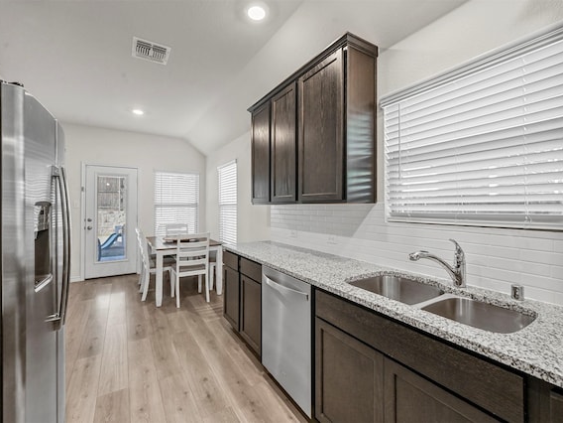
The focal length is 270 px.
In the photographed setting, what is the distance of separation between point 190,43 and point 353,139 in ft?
5.84

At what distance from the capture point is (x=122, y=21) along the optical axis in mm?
2187

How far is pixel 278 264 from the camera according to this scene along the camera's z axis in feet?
6.61

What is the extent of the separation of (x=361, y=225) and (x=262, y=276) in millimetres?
900

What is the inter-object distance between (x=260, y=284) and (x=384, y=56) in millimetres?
1974

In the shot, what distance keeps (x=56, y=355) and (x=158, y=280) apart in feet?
7.75

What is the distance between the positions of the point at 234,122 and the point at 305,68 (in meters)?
2.05

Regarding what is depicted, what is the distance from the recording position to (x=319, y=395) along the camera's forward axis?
62.7 inches

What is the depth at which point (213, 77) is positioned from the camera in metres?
3.15

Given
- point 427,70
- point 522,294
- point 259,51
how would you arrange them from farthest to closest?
point 259,51 → point 427,70 → point 522,294

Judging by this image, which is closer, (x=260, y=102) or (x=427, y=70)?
(x=427, y=70)

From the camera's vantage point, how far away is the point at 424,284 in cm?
165

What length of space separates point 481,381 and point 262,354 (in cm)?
167

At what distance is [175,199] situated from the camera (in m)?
5.85

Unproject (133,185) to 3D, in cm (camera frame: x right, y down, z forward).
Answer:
(-292, -52, 531)

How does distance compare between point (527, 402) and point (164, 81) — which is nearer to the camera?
point (527, 402)

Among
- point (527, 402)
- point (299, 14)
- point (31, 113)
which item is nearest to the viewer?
point (527, 402)

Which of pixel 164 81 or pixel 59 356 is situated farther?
pixel 164 81

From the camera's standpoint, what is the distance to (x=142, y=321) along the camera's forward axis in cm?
319

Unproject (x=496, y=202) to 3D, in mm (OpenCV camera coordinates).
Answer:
(1128, -49, 1442)

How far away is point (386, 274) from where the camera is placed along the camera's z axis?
184cm

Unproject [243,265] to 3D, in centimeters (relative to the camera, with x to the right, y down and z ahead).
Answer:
(-36, 51, 254)

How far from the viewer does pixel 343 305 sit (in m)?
1.42
